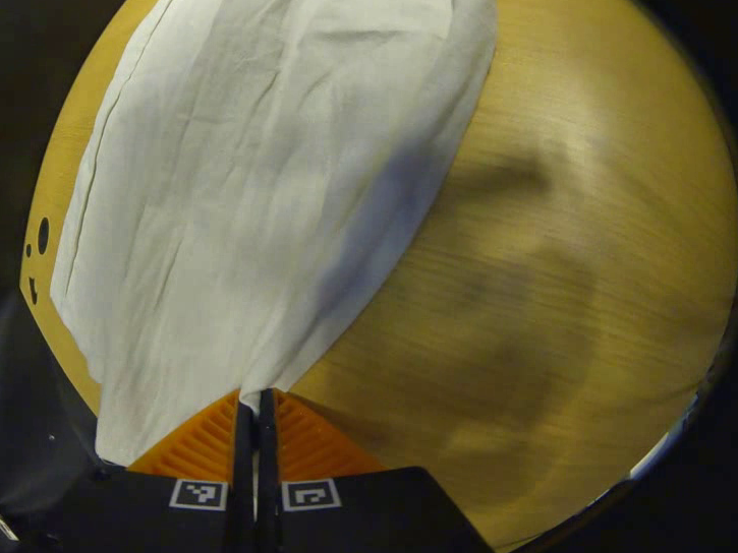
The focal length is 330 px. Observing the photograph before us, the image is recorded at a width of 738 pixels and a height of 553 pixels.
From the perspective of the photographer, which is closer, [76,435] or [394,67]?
[394,67]

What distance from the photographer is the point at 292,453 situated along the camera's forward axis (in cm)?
8.9

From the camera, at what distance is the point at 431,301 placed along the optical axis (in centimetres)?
13.0

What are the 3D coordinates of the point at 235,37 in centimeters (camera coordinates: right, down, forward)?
(-7.7, -19.6, 15.9)

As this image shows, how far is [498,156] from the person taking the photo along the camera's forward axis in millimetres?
117

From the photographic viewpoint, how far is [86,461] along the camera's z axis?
0.33 metres

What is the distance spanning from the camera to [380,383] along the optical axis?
0.14 meters

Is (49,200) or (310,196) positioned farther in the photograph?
(49,200)

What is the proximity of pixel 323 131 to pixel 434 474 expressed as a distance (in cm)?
19.2

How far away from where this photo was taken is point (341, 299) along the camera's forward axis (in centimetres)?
14.2

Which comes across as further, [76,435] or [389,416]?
[76,435]

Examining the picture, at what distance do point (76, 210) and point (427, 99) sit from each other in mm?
368

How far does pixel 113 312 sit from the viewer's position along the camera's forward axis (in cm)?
21.1

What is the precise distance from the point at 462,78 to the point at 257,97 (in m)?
0.12

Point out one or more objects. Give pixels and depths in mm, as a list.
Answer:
- trousers (259, 143): 157 mm

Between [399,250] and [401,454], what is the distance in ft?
0.34

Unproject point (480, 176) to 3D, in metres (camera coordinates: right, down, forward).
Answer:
(0.047, -0.042, 0.120)

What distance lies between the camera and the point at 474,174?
12.1 centimetres
